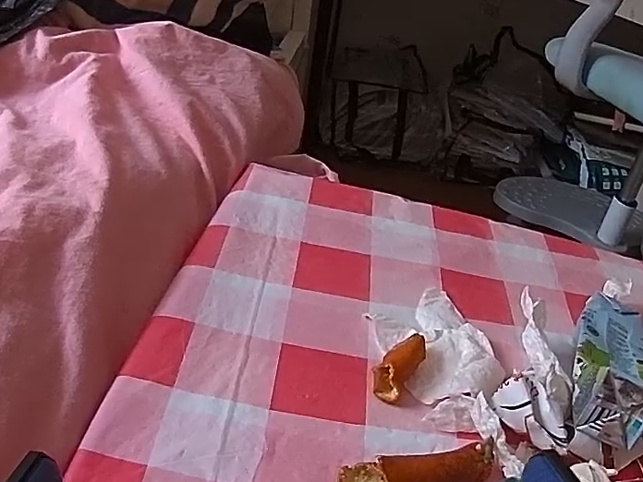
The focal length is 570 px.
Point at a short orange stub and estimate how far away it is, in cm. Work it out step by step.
Location: (401, 355)
Edge pixels: (378, 399), (417, 333)
Span in pixels = sqrt((417 - 378)**2 + (399 - 333)**2) = 77 px
True span ~ 4.9 cm
Depth = focal length * true span / span in pixels = 570 * 4.9 / 77 = 36.3 cm
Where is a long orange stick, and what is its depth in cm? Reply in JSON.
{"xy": [422, 471], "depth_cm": 28.2}
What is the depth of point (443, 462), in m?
0.29
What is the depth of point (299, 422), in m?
0.32
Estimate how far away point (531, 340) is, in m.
0.37
